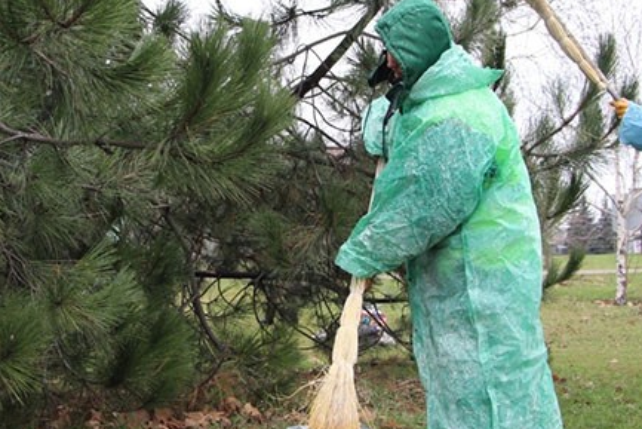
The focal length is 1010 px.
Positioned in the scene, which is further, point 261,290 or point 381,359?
point 381,359

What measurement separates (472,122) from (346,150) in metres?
2.23

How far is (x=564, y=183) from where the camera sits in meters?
5.95

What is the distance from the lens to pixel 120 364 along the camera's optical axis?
12.6 ft

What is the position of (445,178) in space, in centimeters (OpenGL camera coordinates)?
(43, 12, -350)

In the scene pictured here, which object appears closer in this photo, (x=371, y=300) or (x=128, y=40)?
(x=128, y=40)

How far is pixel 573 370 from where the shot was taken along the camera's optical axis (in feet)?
25.6

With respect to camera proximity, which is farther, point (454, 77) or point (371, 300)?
point (371, 300)

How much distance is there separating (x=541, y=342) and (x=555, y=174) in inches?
94.4

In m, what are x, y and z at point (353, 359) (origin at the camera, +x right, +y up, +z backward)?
(0.11, -0.50, -3.47)

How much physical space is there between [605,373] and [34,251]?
4960 millimetres

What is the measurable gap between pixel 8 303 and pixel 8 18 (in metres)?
1.05

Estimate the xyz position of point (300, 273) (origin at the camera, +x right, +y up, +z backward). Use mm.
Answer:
(-114, -325, -5558)

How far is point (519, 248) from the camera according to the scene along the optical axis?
3.64 meters

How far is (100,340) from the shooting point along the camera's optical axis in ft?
12.3

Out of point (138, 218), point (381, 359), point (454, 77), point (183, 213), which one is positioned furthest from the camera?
point (381, 359)

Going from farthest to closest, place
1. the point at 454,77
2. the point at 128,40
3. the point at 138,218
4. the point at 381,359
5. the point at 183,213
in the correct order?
the point at 381,359 → the point at 183,213 → the point at 138,218 → the point at 454,77 → the point at 128,40

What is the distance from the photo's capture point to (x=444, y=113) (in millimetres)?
3556

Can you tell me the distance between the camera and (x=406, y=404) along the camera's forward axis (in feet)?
19.8

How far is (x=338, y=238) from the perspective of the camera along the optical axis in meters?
4.94

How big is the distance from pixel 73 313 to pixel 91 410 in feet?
4.19

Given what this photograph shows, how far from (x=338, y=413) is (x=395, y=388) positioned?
3.38 meters

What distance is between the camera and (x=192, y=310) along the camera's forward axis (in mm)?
5253
